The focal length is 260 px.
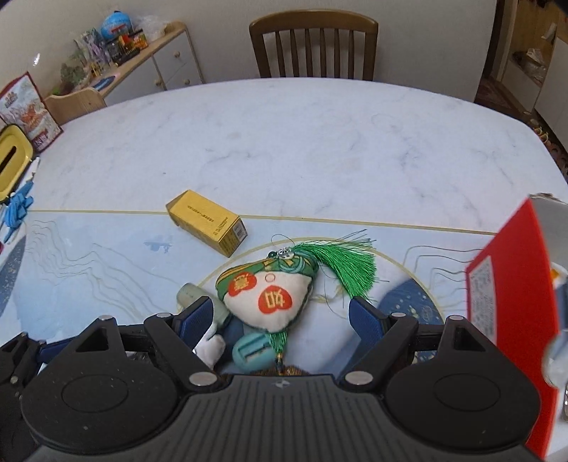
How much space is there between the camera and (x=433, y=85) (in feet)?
2.910

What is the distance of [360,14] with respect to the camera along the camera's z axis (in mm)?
631

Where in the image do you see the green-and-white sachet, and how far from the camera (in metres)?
(266, 293), 0.176 metres

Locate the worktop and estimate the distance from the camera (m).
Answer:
[284,142], 0.316 m

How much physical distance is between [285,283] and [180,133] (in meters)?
0.304

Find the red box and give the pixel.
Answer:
(511, 306)

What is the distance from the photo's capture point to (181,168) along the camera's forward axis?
31.7 centimetres

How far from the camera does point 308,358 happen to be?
0.188 m

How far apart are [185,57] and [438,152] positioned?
1.026m

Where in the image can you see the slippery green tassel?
(346,268)

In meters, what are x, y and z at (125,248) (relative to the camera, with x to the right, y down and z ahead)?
(-0.176, 0.013, 0.263)

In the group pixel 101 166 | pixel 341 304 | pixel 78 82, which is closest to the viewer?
pixel 341 304

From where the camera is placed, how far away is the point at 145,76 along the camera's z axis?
64.5 cm

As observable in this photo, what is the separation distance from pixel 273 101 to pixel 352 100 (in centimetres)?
12.1

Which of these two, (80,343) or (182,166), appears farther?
(182,166)

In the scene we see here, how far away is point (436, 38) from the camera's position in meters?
0.695

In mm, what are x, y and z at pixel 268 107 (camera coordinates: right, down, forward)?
(-20, -193, 363)

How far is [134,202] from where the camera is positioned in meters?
0.298

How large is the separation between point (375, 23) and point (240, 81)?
602 millimetres

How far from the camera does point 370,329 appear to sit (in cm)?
10.5
